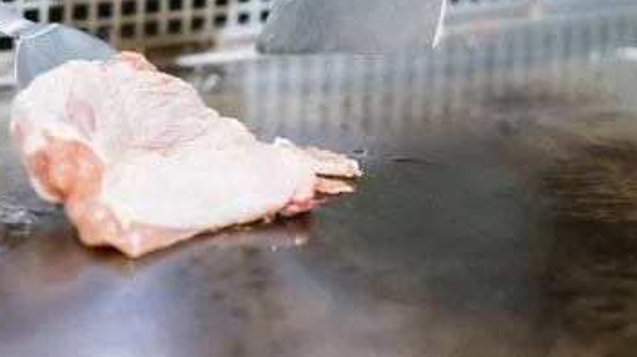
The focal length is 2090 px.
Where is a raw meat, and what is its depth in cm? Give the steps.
Pixel: (155, 158)
Endpoints: (13, 125), (347, 191)
Size in the image = sqrt((347 - 13)^2 + (191 - 125)^2) = 340 px
Real size ≈ 13.4 cm
Distance from the camera = focal length * real size / size in the image = 2090 * 13.4 / 340 = 82.4 cm
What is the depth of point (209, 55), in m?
1.01
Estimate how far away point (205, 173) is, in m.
0.82
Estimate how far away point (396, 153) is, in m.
0.90
